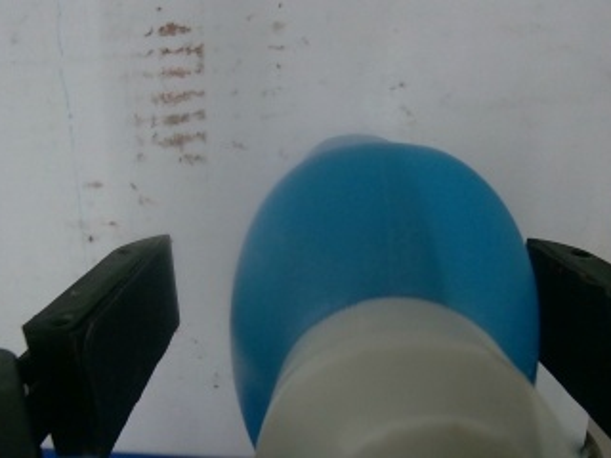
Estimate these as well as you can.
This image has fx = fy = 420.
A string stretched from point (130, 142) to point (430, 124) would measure 16 cm.
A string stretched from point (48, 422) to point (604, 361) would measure 10 cm.
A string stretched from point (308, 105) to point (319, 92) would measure 1 cm.
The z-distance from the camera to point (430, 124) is 21 cm.
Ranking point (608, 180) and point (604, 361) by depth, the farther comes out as point (608, 180).
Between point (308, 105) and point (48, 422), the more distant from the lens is point (308, 105).
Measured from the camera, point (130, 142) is 22 cm away.
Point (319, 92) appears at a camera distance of 21 cm.
